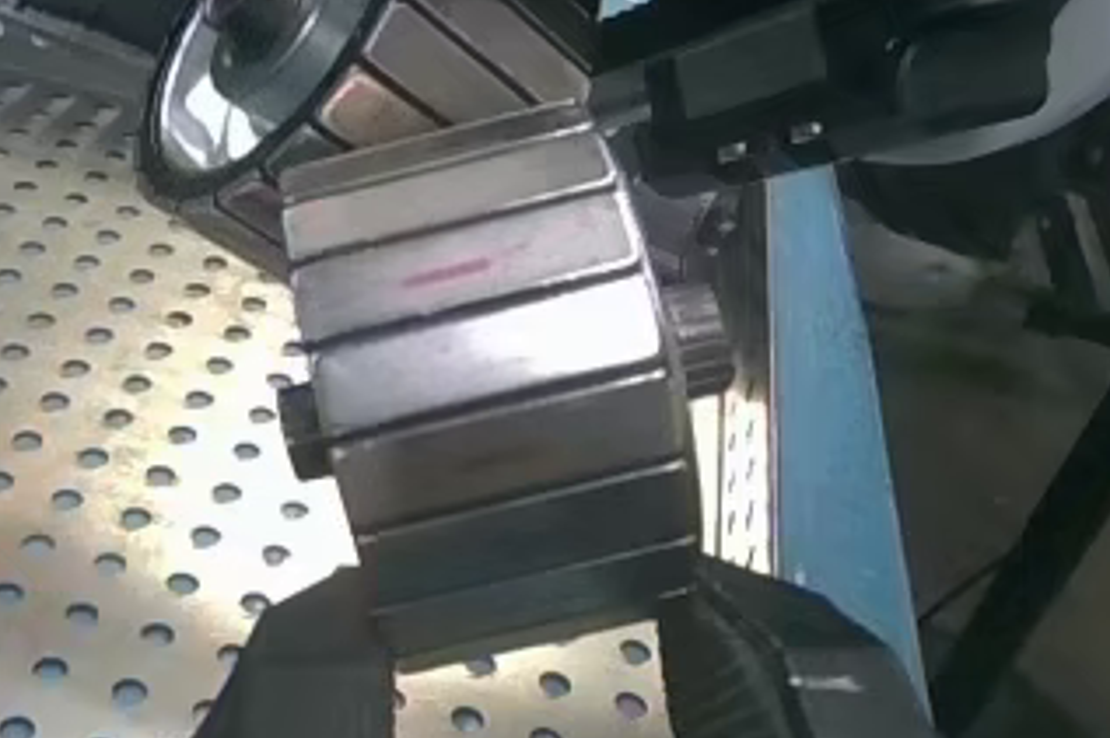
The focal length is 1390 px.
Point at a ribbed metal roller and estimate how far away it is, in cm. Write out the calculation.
Position in the image: (491, 379)
Opposite edges: (426, 137), (535, 636)
Apparent size = sqrt((535 - 426)^2 + (636 - 137)^2) = 511 px
Physical size ≈ 3.7 cm
Distance = focal length * physical size / apparent size = 1390 * 3.7 / 511 = 10.1 cm
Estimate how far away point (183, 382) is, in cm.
30.5
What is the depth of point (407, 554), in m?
0.10
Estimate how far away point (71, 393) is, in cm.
29.6
